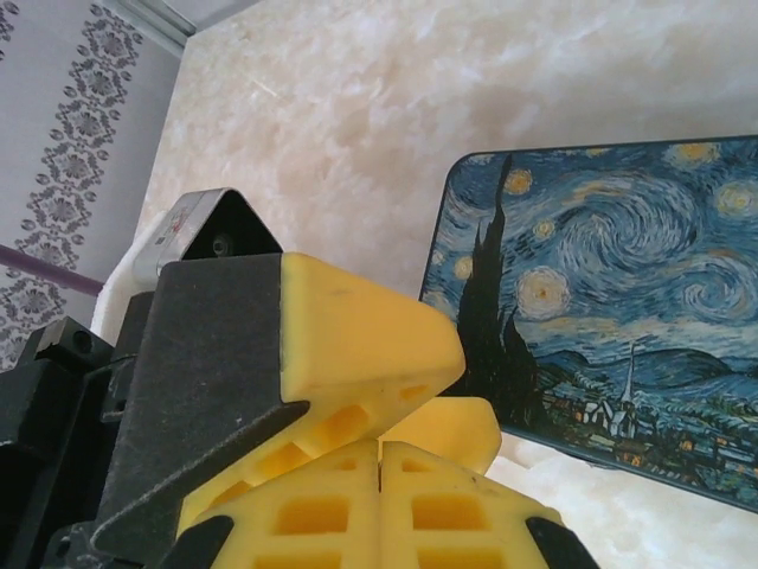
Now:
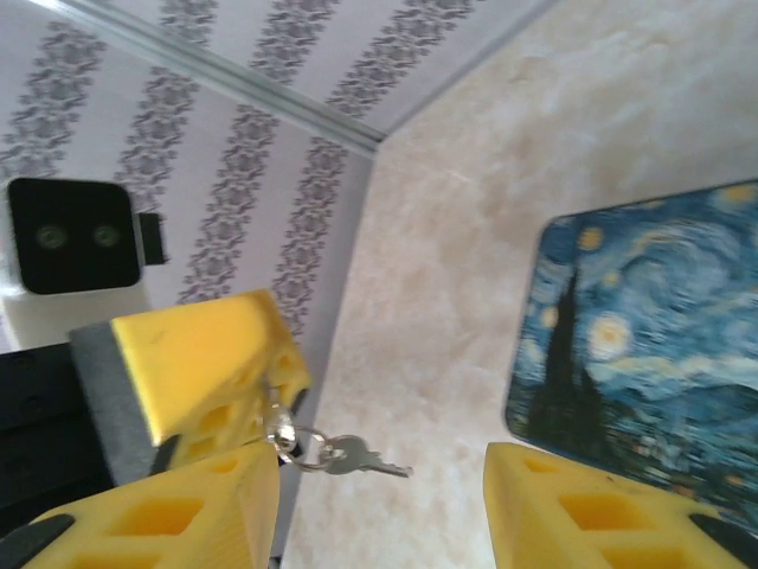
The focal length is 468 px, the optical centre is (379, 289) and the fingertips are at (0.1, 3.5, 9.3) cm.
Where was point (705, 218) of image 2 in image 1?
[657, 173]
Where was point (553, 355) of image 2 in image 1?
[467, 311]
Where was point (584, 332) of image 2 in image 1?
[510, 287]
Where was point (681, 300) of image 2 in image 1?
[629, 258]
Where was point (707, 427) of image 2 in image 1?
[657, 392]
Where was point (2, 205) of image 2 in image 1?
out of view
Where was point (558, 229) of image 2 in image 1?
[473, 167]
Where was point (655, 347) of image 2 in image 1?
[598, 307]
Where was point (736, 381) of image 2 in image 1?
[688, 345]
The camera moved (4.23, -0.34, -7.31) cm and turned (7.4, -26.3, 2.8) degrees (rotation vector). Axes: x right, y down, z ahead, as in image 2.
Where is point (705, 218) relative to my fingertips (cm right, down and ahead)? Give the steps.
In image 1: (657, 173)
Lens distortion: small
With the camera's turn undone = (657, 173) rotated by (-7.4, 26.3, -2.8) degrees = (1067, 163)
Shift in x = 1067 - 705 = 362 px
Pixels from centre = 1067 - 379 = 688 px
Depth = (focal length × move right - pixels from centre × move ahead) / shift = (468 × 4.23 - 688 × (-7.31)) / 362 = (1979.64 - (-5029.28)) / 362 = 7008.92 / 362 = 19.4 cm
Right of the camera ≈ 13.7 cm
Down from the camera ≈ -3.0 cm
From the fingertips = (right, down, depth) - fingertips = (13.7, -3.0, 19.4) - (0.1, 3.5, 9.3) = (13.6, -6.5, 10.1) cm
If I closed now, would that point be between the fingertips? no
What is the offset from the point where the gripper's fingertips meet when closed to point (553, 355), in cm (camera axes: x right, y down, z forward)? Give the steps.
In image 1: (467, 311)
Lens distortion: small
With the camera's turn undone = (467, 311) rotated by (-7.4, 26.3, -2.8) degrees = (738, 374)
Shift in x = 738 - 553 = 185 px
Pixels from centre = 738 - 379 = 359 px
Depth = (focal length × move right - pixels from centre × move ahead) / shift = (468 × 4.23 - 359 × (-7.31)) / 185 = (1979.64 - (-2624.29)) / 185 = 4603.93 / 185 = 24.9 cm
Right of the camera = (x - centre x) × depth / focal length = (553 - 379) × 24.9 / 468 = 9.3 cm
Down from the camera = (y - centre y) × depth / focal length = (355 - 289) × 24.9 / 468 = 3.5 cm
From the fingertips = (right, down, depth) - fingertips = (9.3, 3.5, 24.9) - (0.1, 3.5, 9.3) = (9.2, 0.0, 15.6) cm
If I closed now, would that point be between the fingertips? no
